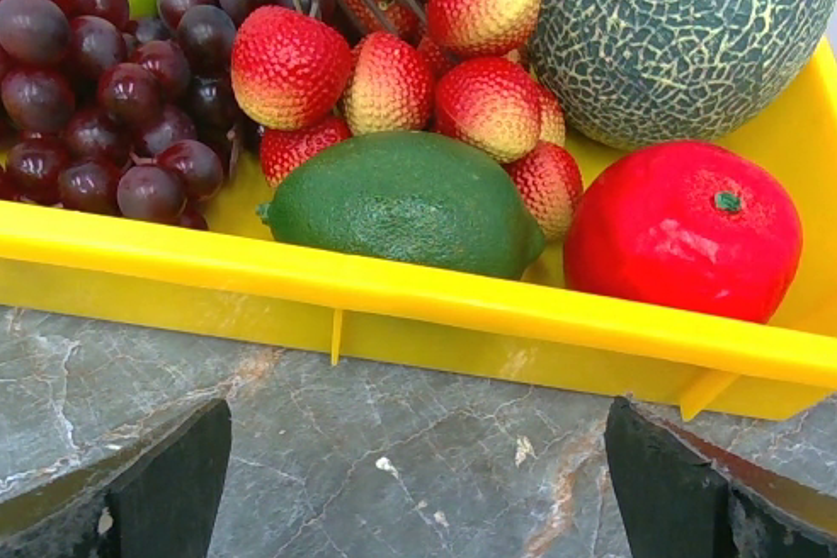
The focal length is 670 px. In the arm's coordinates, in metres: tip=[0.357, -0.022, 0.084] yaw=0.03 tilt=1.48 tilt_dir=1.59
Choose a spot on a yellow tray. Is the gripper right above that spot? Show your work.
Yellow tray: at (397, 293)
Spot straight below the gripper: (384, 525)
Gap right in the image ≈ -0.004 m
Gap up in the image ≈ 0.042 m
Image right, in the arm's axes = (cos(yaw), sin(yaw)) = (cos(0.03), sin(0.03)) = (1.000, 0.030)
Image up, in the arm's axes = (-sin(yaw), cos(yaw)) = (-0.030, 1.000)
Move = gap right × image right + gap up × image up = -0.004 × (1.000, 0.030) + 0.042 × (-0.030, 1.000) = (-0.005, 0.042) m
New position = tip + move = (0.357, -0.022) + (-0.005, 0.042) = (0.352, 0.020) m
Length of the move = √((-0.005)² + 0.042²) = 0.042 m
Lined up (within 0.02 m)? 0.042 ≥ 0.02, so no
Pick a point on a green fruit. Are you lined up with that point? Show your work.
Green fruit: at (404, 203)
Spot straight below the gripper: (384, 525)
Gap right in the image ≈ -0.003 m
Gap up in the image ≈ 0.076 m
Image right, in the arm's axes = (cos(yaw), sin(yaw)) = (cos(0.03), sin(0.03)) = (1.000, 0.030)
Image up, in the arm's axes = (-sin(yaw), cos(yaw)) = (-0.030, 1.000)
Move = gap right × image right + gap up × image up = -0.003 × (1.000, 0.030) + 0.076 × (-0.030, 1.000) = (-0.005, 0.076) m
New position = tip + move = (0.357, -0.022) + (-0.005, 0.076) = (0.352, 0.054) m
Length of the move = √((-0.005)² + 0.076²) = 0.076 m
Lined up (within 0.02 m)? 0.076 ≥ 0.02, so no
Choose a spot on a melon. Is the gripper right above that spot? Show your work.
Melon: at (676, 22)
Spot straight below the gripper: (384, 525)
Gap right in the image ≈ 0.089 m
Gap up in the image ≈ 0.149 m
Image right, in the arm's axes = (cos(yaw), sin(yaw)) = (cos(0.03), sin(0.03)) = (1.000, 0.030)
Image up, in the arm's axes = (-sin(yaw), cos(yaw)) = (-0.030, 1.000)
Move = gap right × image right + gap up × image up = 0.089 × (1.000, 0.030) + 0.149 × (-0.030, 1.000) = (0.085, 0.152) m
New position = tip + move = (0.357, -0.022) + (0.085, 0.152) = (0.442, 0.130) m
Length of the move = √(0.085² + 0.152²) = 0.174 m
Lined up (within 0.02 m)? 0.174 ≥ 0.02, so no
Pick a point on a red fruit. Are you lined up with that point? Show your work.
Red fruit: at (684, 227)
Spot straight below the gripper: (384, 525)
Gap right in the image ≈ 0.083 m
Gap up in the image ≈ 0.073 m
Image right, in the arm's axes = (cos(yaw), sin(yaw)) = (cos(0.03), sin(0.03)) = (1.000, 0.030)
Image up, in the arm's axes = (-sin(yaw), cos(yaw)) = (-0.030, 1.000)
Move = gap right × image right + gap up × image up = 0.083 × (1.000, 0.030) + 0.073 × (-0.030, 1.000) = (0.081, 0.075) m
New position = tip + move = (0.357, -0.022) + (0.081, 0.075) = (0.438, 0.053) m
Length of the move = √(0.081² + 0.075²) = 0.110 m
Lined up (within 0.02 m)? 0.110 ≥ 0.02, so no
